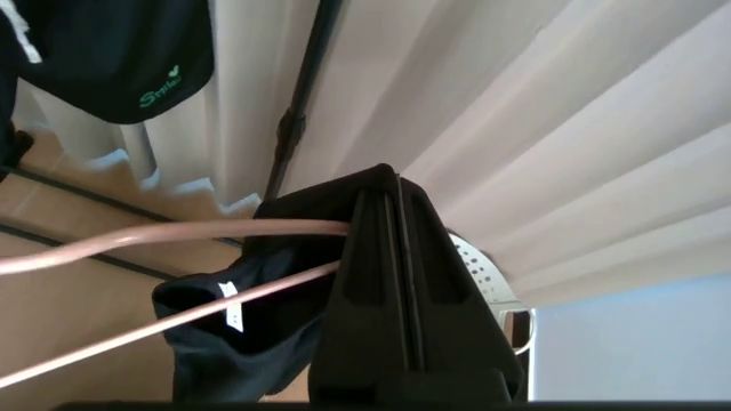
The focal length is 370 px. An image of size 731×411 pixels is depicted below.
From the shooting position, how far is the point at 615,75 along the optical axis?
531 mm

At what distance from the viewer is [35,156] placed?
1.131 metres

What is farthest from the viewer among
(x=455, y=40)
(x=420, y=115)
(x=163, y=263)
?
(x=163, y=263)

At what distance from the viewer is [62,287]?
3.340ft

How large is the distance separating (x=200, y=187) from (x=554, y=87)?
1098 millimetres

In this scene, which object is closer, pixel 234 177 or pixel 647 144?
pixel 647 144

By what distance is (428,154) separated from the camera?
2.535ft

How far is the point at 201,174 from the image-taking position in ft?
3.942

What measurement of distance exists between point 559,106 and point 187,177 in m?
1.055

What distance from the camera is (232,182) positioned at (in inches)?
43.50

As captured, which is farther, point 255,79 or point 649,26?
point 255,79

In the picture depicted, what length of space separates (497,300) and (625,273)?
349 mm

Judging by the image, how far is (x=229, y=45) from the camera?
0.645 m

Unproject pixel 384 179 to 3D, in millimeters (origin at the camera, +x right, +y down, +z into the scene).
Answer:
(6, -9, 121)

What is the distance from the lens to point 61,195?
1.107 meters

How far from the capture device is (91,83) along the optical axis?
53.2cm

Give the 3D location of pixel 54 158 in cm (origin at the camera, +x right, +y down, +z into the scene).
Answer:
(-97.1, -15.4, 114.9)

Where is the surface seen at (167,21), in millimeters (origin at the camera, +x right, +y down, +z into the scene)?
(-295, -278, 550)

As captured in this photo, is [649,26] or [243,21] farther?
[243,21]

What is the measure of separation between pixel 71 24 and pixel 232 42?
23.3 cm

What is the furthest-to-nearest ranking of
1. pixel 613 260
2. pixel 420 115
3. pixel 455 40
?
pixel 613 260 > pixel 420 115 > pixel 455 40

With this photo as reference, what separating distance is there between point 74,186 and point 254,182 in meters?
0.538

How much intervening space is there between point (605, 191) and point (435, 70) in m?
0.434
